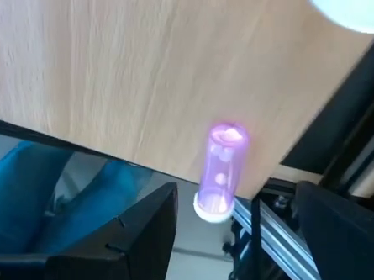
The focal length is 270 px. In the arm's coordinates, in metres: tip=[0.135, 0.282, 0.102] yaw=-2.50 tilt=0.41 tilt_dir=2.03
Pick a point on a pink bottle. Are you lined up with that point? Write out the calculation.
Pink bottle: pixel (221, 170)
Going straight down, the gripper lands at: (246, 109)
Gap right in the picture ≈ -0.013 m
Gap up in the picture ≈ -0.039 m
Picture right, in the arm's axes = (cos(yaw), sin(yaw)) = (cos(-2.50), sin(-2.50)) = (-0.801, -0.598)
Picture up, in the arm's axes = (-sin(yaw), cos(yaw)) = (0.598, -0.801)
Move = gap right × picture right + gap up × picture up = -0.013 × (-0.801, -0.598) + (-0.039) × (0.598, -0.801) = (-0.013, 0.039) m
Target = tip + move = (0.135, 0.282) + (-0.013, 0.039) = (0.122, 0.321) m
Length of the move = √((-0.013)² + 0.039²) = 0.041 m
Lined up (within 0.02 m)? 0.041 ≥ 0.02, so no
